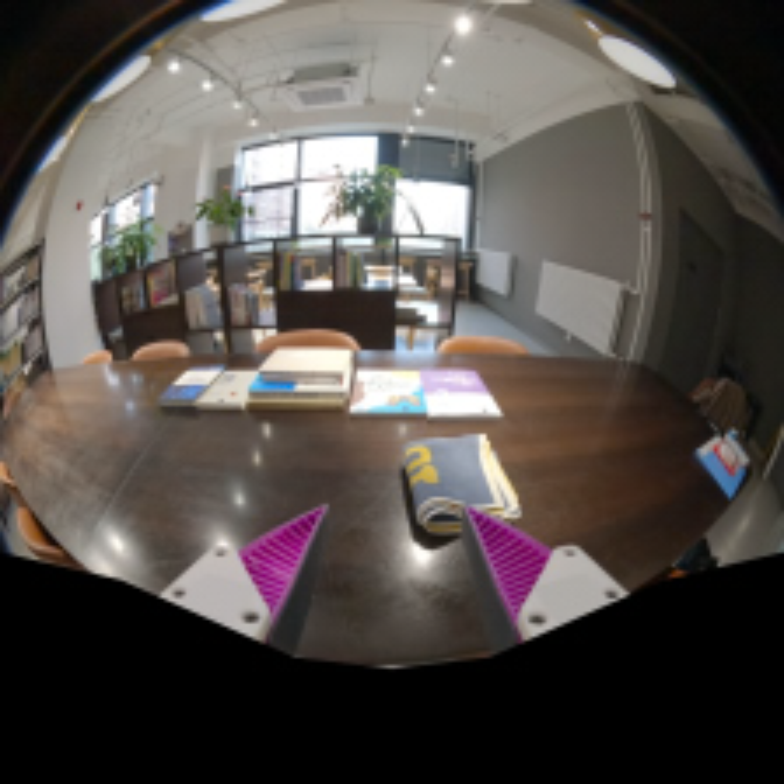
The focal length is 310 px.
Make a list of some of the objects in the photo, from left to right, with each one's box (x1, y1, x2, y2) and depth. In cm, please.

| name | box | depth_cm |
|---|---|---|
| orange chair | [130, 340, 189, 360] | 110.6 |
| blue and white book | [158, 364, 224, 406] | 74.8 |
| white book | [196, 371, 256, 410] | 78.1 |
| orange chair | [256, 329, 360, 354] | 113.2 |
| thick beige book | [259, 346, 354, 385] | 76.0 |
| green potted plant | [322, 164, 402, 234] | 155.1 |
| purple book | [420, 368, 504, 420] | 80.5 |
| orange chair | [438, 336, 528, 354] | 116.5 |
| white radiator | [476, 248, 514, 298] | 479.3 |
| white radiator | [536, 262, 626, 357] | 251.0 |

